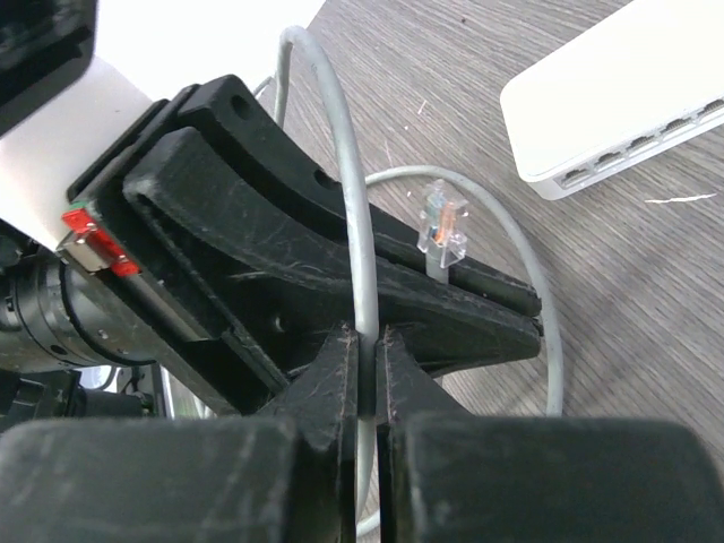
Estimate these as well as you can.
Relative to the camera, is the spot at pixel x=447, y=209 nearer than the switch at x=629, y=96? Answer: Yes
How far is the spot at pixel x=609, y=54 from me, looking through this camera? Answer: 0.221 m
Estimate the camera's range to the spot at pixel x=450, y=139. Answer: 0.309 m
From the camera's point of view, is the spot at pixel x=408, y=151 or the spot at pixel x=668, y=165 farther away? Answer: The spot at pixel x=408, y=151
